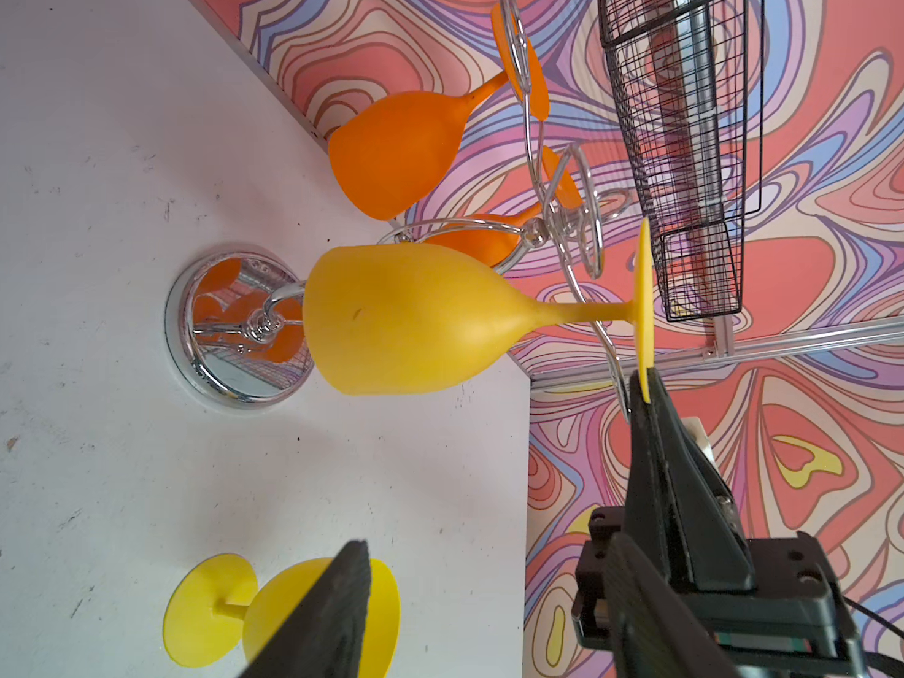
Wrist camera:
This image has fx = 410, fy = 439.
I need the distance between the fingertips and the yellow disc located at column 202, row 634. Report lengths in inches. Answer in JSON.
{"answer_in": 14.7}

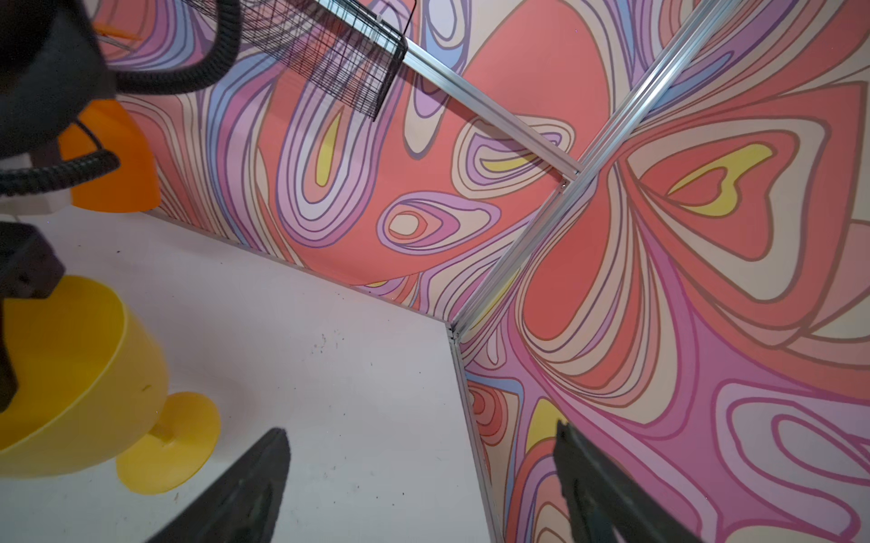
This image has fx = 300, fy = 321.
I need the distance between the fingertips and the yellow disc. Report lengths in inches. Answer in JSON.
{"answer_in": 11.1}

